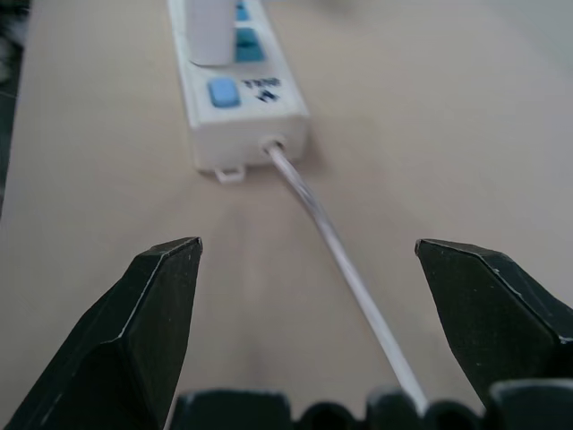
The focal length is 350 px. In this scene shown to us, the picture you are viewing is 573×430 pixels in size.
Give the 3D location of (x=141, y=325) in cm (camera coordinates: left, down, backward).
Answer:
(2.5, 2.0, -6.2)

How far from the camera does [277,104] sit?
17.8cm

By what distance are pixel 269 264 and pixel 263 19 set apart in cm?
15.9

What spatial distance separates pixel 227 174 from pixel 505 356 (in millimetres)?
151

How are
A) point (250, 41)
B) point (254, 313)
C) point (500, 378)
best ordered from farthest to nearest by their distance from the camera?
point (250, 41) > point (254, 313) > point (500, 378)

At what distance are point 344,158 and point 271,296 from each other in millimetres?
101

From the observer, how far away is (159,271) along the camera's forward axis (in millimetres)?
72

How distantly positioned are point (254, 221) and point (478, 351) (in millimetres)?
118

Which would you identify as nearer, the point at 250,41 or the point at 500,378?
the point at 500,378

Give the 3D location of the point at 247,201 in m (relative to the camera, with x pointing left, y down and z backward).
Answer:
(0.018, -0.007, -0.183)

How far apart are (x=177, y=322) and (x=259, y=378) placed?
2.13 inches

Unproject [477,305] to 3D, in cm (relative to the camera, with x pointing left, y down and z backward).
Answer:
(-4.2, 2.0, -7.5)

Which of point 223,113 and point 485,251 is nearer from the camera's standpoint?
point 485,251

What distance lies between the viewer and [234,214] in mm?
177

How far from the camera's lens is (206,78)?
0.182 metres

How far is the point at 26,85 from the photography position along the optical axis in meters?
0.209

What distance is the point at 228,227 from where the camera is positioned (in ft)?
0.564

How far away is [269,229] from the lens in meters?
0.174

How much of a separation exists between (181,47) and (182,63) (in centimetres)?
1.4

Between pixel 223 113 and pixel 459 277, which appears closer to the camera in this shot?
pixel 459 277

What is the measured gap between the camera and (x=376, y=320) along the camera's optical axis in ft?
0.467

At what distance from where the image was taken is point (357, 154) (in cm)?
21.5

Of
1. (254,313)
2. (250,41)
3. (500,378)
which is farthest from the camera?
(250,41)
